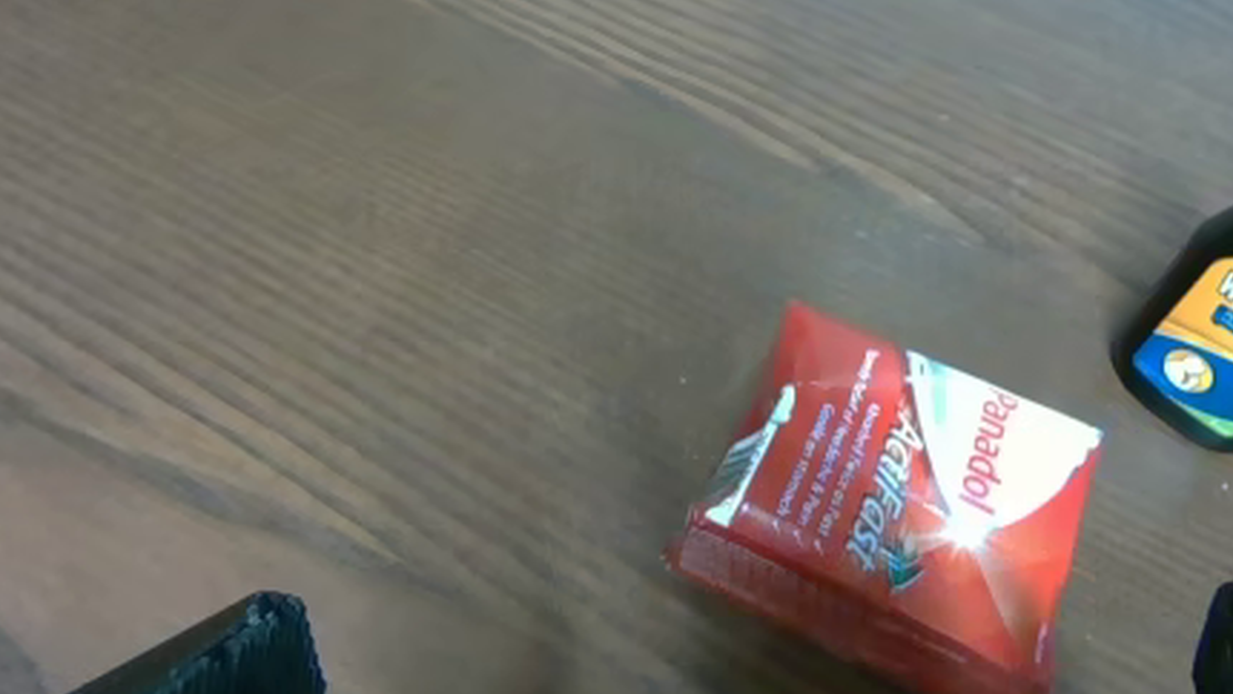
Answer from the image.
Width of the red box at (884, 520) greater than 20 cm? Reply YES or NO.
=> NO.
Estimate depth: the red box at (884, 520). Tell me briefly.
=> 20.4 cm, roughly.
